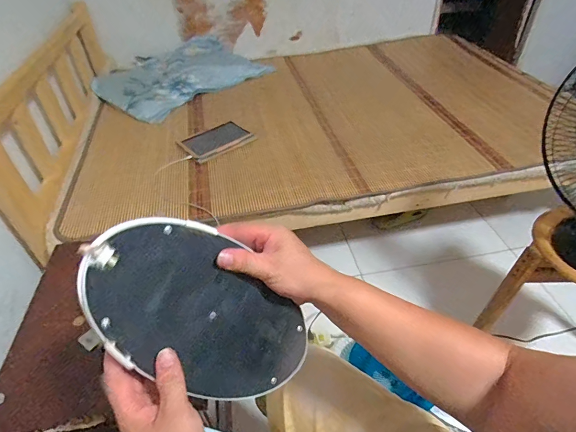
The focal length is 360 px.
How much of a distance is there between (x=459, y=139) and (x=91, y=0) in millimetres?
1623

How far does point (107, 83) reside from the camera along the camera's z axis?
1545mm

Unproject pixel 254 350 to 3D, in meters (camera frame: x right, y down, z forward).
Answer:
(-0.035, 0.140, 0.377)

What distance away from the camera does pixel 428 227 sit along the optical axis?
1473 millimetres

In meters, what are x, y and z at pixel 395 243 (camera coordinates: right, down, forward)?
(0.422, 0.109, 1.433)

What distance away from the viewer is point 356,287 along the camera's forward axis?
37.1 cm

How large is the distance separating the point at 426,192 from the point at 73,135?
4.037 feet

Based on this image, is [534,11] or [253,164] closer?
[253,164]

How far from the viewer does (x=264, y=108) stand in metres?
1.450

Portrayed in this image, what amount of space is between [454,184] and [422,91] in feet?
1.978

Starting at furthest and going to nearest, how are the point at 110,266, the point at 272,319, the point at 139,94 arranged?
the point at 139,94, the point at 272,319, the point at 110,266

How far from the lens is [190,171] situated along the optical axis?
113.8 centimetres

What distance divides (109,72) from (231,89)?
544 millimetres

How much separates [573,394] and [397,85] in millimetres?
1489

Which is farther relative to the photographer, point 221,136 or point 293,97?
point 293,97

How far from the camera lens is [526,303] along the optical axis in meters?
1.322

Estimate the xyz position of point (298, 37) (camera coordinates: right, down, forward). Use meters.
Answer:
(0.053, -0.877, 1.801)

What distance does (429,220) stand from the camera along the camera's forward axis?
1.481 m

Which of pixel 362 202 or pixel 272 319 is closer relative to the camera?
pixel 272 319

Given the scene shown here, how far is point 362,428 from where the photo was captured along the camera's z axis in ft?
1.505

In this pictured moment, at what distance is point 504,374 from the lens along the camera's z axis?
0.321 metres

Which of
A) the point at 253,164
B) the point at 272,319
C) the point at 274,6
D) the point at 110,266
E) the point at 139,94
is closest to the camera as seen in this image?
the point at 110,266

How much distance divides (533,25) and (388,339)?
2222 mm
